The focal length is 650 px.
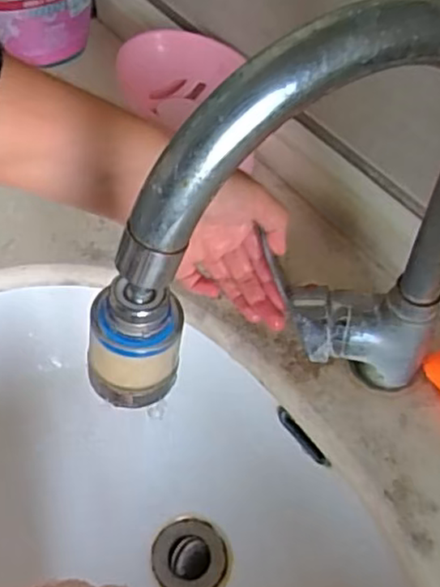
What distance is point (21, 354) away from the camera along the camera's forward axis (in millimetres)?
533

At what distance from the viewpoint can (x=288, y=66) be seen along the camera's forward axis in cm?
19.7

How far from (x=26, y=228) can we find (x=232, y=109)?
0.366 metres

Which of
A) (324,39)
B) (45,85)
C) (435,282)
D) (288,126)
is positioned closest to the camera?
(324,39)

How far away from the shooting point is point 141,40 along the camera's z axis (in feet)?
1.836

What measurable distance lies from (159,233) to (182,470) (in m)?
0.380

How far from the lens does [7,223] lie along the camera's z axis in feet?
1.729

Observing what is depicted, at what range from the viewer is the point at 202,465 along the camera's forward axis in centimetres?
55.7

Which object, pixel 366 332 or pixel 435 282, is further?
pixel 366 332

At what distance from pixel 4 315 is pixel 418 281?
327 mm

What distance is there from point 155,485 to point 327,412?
0.189 m

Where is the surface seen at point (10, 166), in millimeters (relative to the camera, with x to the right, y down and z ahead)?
(-102, -62, 313)

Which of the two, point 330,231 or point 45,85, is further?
point 330,231

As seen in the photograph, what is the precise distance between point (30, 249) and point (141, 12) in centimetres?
26.9

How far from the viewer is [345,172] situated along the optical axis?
506 millimetres

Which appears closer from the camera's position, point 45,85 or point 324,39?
point 324,39

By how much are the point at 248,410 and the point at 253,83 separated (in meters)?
0.399

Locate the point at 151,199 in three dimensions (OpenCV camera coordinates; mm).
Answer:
(-23, -31, 214)

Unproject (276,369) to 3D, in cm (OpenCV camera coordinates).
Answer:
(4.0, 5.3, 45.7)

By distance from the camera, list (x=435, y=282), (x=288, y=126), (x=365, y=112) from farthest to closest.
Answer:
(x=288, y=126), (x=365, y=112), (x=435, y=282)

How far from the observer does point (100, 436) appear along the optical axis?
0.552 meters

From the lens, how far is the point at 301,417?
448 millimetres

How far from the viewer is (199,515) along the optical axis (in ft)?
1.783
